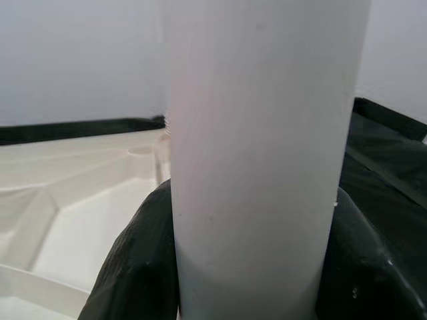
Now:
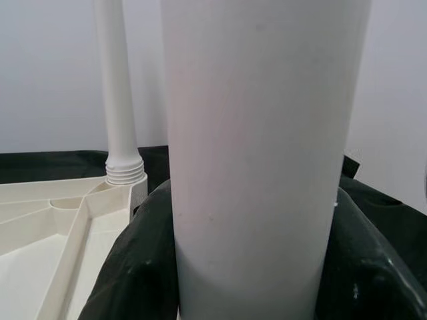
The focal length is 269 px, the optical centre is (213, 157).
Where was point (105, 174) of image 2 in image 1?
[165, 128]
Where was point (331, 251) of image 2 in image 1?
on the gripper
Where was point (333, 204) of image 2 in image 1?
on the gripper
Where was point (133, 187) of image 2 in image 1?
hidden
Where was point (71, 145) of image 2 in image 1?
[134, 101]
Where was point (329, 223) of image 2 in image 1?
on the gripper
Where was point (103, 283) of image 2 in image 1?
on the gripper
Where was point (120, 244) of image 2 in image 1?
on the gripper
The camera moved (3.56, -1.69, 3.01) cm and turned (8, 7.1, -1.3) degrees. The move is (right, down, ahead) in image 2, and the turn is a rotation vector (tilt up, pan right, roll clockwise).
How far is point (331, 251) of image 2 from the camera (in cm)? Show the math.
Match in image 1: it moves with the camera, so can't triangulate
Estimated depth ≈ 5.9 cm
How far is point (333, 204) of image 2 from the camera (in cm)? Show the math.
Match in image 1: it moves with the camera, so can't triangulate
Estimated depth ≈ 5.9 cm
